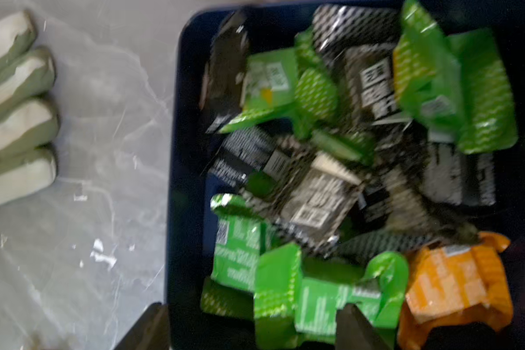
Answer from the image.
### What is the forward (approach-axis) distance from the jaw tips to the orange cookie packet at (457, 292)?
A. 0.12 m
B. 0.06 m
B. 0.06 m

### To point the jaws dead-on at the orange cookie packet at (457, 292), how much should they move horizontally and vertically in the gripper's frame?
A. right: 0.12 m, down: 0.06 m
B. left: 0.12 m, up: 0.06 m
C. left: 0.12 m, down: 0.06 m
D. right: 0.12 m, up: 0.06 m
A. right: 0.12 m, down: 0.06 m

